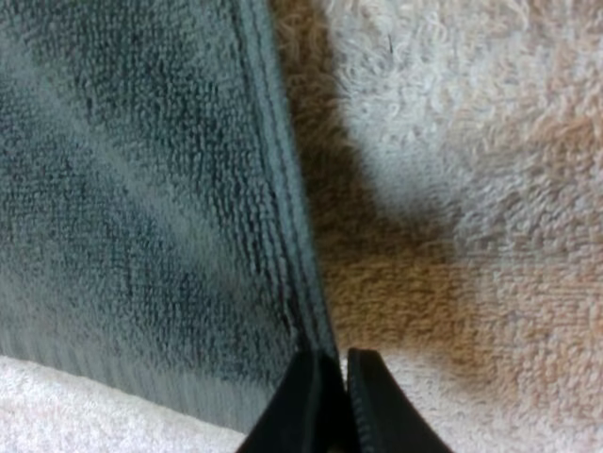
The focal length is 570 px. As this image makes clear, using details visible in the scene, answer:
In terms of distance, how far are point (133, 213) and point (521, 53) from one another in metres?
0.104

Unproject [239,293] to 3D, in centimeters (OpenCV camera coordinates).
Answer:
(-1.9, 1.6, 15.6)

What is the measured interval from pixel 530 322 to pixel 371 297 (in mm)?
39

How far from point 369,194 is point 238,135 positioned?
3.5 centimetres

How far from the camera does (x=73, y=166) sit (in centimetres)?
15.7

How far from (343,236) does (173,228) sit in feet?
0.148

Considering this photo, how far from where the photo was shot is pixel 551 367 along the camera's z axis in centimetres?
14.0

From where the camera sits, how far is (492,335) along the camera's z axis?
14.3cm

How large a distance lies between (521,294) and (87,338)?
130mm

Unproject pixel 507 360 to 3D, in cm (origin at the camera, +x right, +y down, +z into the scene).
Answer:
(4.9, 3.1, 14.4)

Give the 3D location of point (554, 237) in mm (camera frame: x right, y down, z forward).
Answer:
(55, 0, 129)

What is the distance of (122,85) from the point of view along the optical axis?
14.0 centimetres

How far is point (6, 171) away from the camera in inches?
6.45

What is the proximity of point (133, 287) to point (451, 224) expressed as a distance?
92 mm

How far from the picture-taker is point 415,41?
4.92 inches

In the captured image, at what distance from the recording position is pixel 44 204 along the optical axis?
16.5cm

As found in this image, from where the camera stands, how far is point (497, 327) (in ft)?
0.466

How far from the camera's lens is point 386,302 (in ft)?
0.493

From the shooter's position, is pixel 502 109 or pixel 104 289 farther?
pixel 104 289

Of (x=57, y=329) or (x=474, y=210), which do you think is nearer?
(x=474, y=210)
